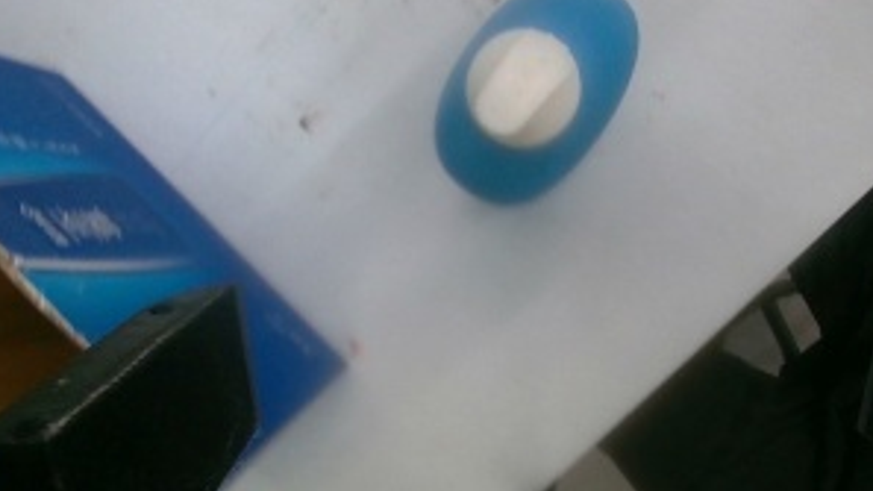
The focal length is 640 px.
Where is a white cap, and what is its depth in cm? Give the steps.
Pixel: (521, 72)
Opposite edges: (524, 30), (524, 145)
Size in the image = 145 - 30 = 115 px
Actual size ≈ 3.4 cm
Depth = focal length · actual size / size in the image = 640 · 3.4 / 115 = 18.9 cm
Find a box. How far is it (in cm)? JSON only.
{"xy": [36, 233], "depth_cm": 24.5}
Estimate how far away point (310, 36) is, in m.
0.363
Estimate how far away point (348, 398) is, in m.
0.391
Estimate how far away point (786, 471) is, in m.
0.511
